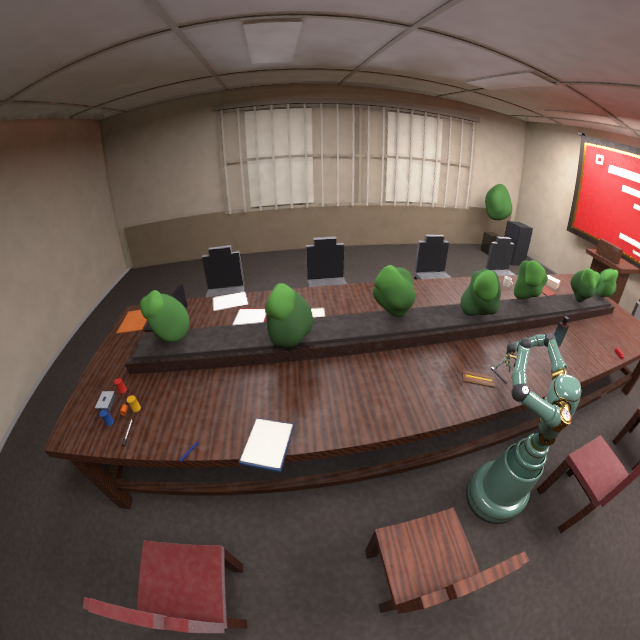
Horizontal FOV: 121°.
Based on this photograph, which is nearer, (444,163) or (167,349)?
(167,349)

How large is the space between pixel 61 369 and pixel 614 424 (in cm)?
644.6

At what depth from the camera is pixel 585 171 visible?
3483 millimetres

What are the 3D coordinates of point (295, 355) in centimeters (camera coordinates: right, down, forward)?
(-15.2, 22.1, 186.6)

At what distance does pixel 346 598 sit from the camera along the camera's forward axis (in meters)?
1.21

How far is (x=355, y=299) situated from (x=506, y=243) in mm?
2779

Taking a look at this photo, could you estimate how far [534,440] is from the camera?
1311mm

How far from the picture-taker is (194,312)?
2.42 meters

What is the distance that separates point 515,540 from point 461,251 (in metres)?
5.71

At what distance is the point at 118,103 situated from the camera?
10.433 ft

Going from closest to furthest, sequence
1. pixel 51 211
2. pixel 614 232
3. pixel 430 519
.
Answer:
pixel 430 519 < pixel 51 211 < pixel 614 232

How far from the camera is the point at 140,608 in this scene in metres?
0.76

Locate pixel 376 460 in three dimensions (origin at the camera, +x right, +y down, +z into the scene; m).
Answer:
(0.423, 1.052, 2.068)

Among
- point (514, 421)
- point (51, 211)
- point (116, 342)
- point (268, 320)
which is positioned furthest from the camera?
point (51, 211)

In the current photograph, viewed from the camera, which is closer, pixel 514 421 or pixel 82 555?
pixel 82 555

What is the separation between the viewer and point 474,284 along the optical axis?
1.90 metres

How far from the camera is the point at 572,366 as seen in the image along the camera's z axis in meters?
1.69

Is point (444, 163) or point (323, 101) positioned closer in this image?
point (323, 101)

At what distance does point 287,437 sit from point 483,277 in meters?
1.57

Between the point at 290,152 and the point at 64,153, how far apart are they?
395.3 cm

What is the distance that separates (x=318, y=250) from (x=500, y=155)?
17.892 ft

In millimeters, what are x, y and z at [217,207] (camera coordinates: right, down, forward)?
(-1958, -2149, 5273)

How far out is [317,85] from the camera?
429.1 centimetres
